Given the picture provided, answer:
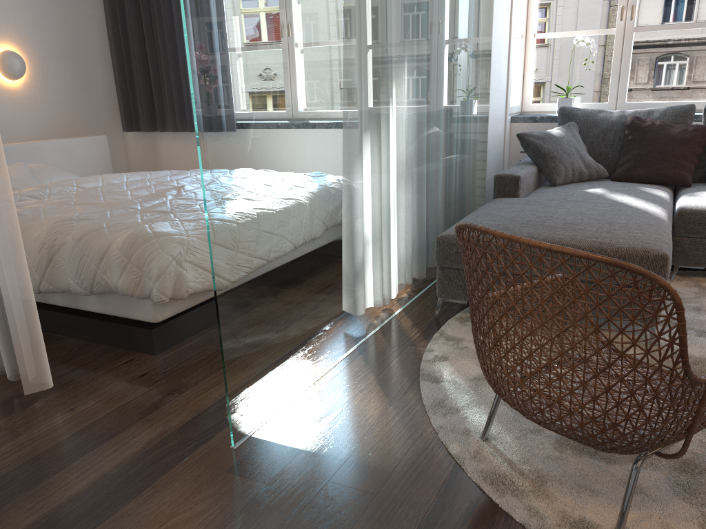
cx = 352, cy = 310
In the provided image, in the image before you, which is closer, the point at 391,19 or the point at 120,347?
the point at 391,19

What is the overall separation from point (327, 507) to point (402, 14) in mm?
2058

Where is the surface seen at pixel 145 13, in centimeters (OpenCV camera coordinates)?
(-162, -232, 475)

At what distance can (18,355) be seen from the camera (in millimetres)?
2123

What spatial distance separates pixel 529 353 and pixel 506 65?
3.37 metres

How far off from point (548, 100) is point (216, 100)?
61.9 metres

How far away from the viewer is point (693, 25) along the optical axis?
4137 millimetres

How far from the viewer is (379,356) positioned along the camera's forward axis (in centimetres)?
252

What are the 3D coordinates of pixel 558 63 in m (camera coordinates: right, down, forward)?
(18.91, -22.67, 56.01)

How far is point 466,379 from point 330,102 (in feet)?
3.68

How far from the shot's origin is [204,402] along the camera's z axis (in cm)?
219

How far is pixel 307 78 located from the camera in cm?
200

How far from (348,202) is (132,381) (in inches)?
43.1

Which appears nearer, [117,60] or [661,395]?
[661,395]

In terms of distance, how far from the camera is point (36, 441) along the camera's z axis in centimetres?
198

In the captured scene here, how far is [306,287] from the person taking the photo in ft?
7.14

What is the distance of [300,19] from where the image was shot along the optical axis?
1.93 m

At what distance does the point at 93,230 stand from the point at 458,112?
80.9 inches

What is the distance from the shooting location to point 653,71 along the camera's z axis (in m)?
52.2

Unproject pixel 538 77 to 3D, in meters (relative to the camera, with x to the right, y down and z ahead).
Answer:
(17.48, -21.92, 57.36)

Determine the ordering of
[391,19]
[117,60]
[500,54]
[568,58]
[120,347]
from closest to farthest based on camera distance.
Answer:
[391,19]
[120,347]
[500,54]
[117,60]
[568,58]

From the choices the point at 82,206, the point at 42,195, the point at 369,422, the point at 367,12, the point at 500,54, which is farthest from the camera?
the point at 500,54

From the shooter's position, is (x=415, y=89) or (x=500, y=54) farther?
(x=500, y=54)
